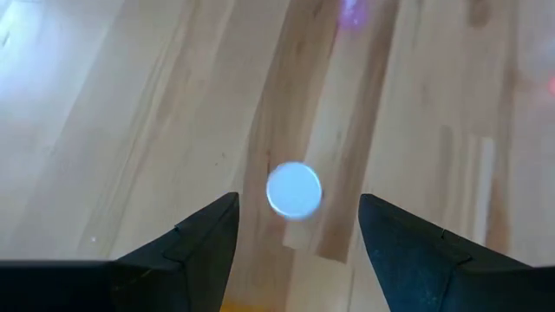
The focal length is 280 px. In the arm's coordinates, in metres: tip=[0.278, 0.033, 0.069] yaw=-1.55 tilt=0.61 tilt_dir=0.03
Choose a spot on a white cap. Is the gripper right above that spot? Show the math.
White cap: pixel (293, 187)
Going straight down, the gripper lands at: (301, 211)
Gap right in the picture ≈ -0.004 m
Gap up in the picture ≈ 0.011 m
Picture right, in the arm's axes = (cos(yaw), sin(yaw)) = (cos(-1.55), sin(-1.55)) = (0.021, -1.000)
Picture up, in the arm's axes = (-sin(yaw), cos(yaw)) = (1.000, 0.021)
Move = gap right × picture right + gap up × picture up = -0.004 × (0.021, -1.000) + 0.011 × (1.000, 0.021) = (0.011, 0.004) m
Target = tip + move = (0.278, 0.033) + (0.011, 0.004) = (0.289, 0.037) m
Length of the move = √(0.011² + 0.004²) = 0.012 m
Lined up (within 0.02 m)? 0.012 < 0.02, so yes
